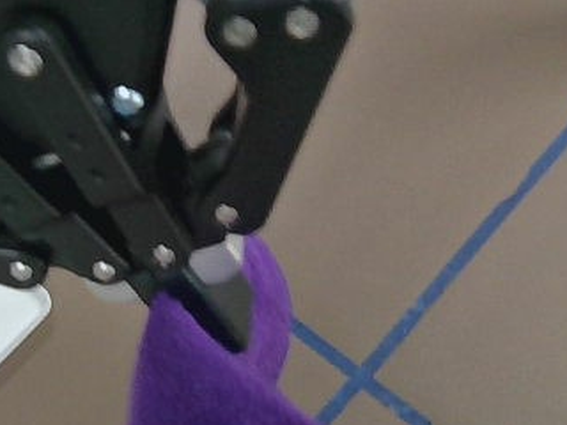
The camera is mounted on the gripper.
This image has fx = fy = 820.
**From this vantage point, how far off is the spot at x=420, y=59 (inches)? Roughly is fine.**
23 inches

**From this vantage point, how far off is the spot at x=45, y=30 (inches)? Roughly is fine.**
5 inches

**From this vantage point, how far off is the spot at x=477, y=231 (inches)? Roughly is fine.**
20 inches

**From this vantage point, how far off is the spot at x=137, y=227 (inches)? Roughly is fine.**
7 inches

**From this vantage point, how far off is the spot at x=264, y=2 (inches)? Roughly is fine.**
6 inches

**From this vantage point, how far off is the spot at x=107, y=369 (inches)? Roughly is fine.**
19 inches

